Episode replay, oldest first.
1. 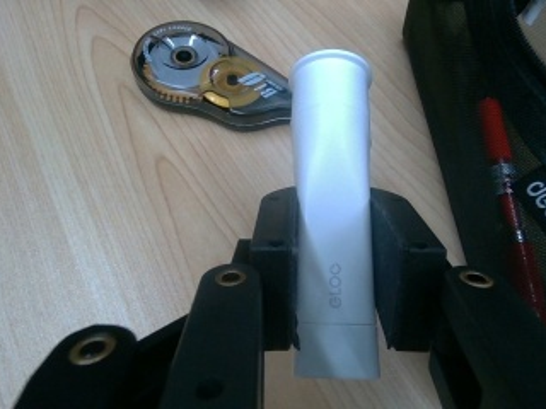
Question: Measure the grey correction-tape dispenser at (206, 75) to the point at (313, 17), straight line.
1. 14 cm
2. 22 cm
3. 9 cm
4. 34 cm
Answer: 3

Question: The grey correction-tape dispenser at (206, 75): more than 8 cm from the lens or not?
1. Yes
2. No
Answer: 1

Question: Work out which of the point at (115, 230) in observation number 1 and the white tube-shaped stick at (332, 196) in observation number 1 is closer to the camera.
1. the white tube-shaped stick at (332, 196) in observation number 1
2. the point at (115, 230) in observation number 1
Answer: 1

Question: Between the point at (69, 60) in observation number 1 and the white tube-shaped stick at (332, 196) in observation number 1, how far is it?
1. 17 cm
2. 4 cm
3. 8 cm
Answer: 1

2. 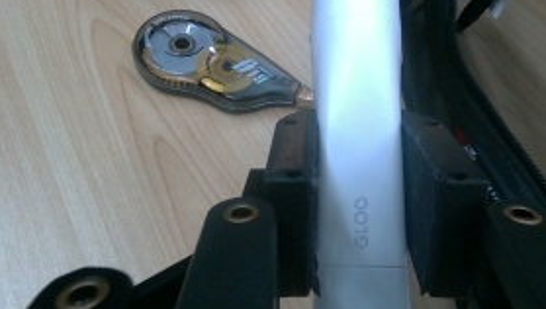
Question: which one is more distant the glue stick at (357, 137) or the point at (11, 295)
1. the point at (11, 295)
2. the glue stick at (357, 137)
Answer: 1

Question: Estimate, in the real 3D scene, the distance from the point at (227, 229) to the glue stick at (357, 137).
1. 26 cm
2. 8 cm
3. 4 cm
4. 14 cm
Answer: 3

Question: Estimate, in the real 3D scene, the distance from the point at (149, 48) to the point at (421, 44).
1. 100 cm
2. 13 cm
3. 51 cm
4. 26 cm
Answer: 2

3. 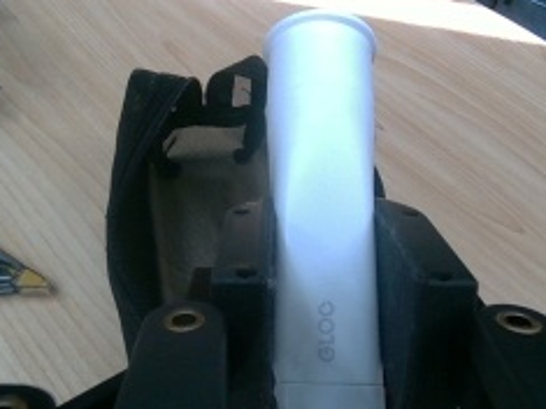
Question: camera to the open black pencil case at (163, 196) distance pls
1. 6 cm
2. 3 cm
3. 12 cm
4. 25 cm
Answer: 4

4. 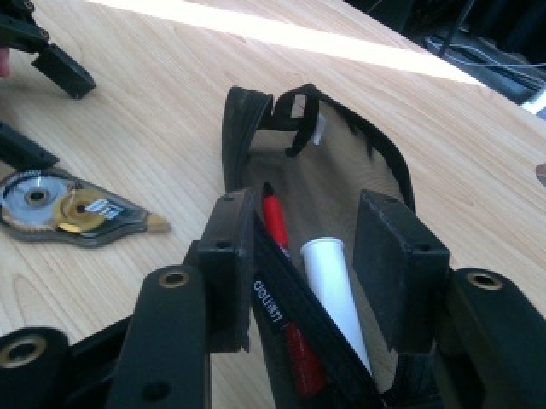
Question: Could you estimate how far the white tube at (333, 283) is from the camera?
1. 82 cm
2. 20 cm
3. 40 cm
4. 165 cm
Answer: 2

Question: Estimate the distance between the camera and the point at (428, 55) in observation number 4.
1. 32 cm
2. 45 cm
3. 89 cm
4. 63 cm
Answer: 2

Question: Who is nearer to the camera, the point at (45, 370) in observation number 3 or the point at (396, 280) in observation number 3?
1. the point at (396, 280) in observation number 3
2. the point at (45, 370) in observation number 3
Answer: 1

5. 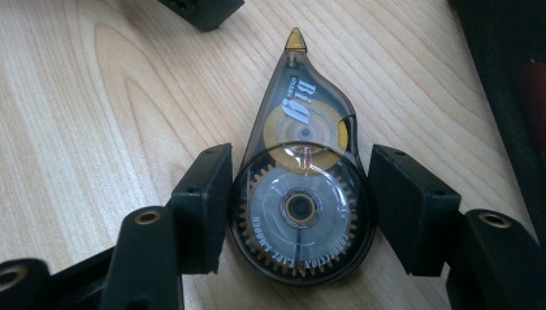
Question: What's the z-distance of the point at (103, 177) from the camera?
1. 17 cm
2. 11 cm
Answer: 2

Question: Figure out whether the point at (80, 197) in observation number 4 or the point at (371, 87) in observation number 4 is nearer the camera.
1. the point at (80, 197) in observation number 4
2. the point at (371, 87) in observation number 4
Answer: 1

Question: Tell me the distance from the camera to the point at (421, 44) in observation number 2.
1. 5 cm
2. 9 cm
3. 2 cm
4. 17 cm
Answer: 4

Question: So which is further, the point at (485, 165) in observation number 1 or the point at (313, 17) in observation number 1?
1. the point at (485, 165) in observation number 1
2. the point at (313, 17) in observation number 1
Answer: 2

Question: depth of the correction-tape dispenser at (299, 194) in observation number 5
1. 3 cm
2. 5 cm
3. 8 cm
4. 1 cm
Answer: 3

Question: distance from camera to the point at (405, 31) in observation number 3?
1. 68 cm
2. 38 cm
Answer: 2

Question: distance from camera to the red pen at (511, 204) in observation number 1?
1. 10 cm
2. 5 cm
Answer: 1

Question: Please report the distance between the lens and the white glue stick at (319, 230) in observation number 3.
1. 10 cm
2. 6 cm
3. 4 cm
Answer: 1

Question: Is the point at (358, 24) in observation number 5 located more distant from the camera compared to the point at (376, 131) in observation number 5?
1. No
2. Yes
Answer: 2

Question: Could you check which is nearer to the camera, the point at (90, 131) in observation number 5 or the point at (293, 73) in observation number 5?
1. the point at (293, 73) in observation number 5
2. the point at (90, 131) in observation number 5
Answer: 1

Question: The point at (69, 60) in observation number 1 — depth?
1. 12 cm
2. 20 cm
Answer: 2

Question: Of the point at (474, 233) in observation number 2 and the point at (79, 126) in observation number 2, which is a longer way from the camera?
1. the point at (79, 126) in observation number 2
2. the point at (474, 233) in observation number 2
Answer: 1

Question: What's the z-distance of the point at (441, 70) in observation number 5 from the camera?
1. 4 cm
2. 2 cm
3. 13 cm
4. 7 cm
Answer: 3

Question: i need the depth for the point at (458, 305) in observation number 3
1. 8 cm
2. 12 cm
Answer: 1

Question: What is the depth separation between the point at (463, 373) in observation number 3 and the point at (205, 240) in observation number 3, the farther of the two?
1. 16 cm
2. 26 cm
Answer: 1

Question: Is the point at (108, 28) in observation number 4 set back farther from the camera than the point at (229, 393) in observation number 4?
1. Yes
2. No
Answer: 1

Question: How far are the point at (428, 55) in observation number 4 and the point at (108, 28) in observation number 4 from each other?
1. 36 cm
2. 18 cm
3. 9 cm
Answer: 1

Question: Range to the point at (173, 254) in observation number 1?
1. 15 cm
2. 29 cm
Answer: 1

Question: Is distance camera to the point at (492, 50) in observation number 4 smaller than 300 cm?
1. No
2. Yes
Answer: 2

